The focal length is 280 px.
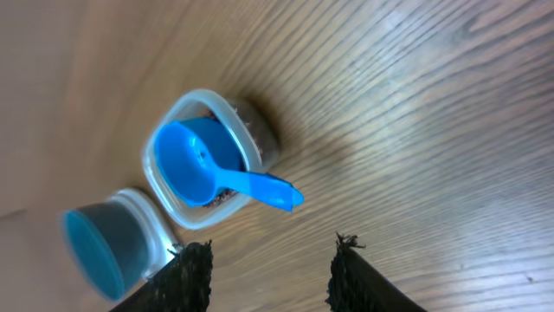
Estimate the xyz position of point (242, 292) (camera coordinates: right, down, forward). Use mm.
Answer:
(-49, 211, 428)

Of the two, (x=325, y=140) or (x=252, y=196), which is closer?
(x=252, y=196)

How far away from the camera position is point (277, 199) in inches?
8.79

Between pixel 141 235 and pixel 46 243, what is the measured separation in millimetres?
860

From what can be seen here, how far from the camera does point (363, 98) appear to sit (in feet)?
0.798

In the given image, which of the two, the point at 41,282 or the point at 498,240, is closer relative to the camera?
the point at 498,240

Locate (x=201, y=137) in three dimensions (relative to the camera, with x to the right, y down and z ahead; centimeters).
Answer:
(-6.7, -1.6, 25.7)

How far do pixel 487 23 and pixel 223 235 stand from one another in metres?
0.375

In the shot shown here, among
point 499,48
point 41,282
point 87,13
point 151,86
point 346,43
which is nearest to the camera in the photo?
point 499,48

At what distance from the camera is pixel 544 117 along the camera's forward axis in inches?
7.21

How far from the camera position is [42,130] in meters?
0.668

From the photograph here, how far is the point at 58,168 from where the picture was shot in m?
0.714

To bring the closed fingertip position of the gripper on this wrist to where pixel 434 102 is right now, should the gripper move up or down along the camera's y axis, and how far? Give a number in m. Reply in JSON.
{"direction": "up", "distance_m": 0.075}

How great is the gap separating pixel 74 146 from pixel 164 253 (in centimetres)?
34.1

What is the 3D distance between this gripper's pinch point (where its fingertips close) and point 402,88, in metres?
0.188

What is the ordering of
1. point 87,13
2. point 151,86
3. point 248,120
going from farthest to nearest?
point 87,13 → point 151,86 → point 248,120

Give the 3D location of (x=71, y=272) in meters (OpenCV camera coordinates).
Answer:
(-0.684, 0.396, 0.936)

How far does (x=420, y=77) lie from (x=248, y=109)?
156 millimetres

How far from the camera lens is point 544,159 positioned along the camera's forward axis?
190 mm

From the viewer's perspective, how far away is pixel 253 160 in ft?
0.790

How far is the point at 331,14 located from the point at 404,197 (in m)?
0.171

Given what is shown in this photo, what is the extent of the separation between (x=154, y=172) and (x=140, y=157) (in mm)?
165

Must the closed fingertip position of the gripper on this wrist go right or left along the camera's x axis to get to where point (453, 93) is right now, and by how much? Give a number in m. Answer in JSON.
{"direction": "right", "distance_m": 0.133}

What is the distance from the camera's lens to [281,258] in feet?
1.178

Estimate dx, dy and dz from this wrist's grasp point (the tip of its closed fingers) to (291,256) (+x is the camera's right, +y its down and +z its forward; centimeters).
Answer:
(2.1, 9.2, 25.4)

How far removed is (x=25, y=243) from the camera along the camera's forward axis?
3.357ft

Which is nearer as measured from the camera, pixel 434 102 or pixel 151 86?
pixel 434 102
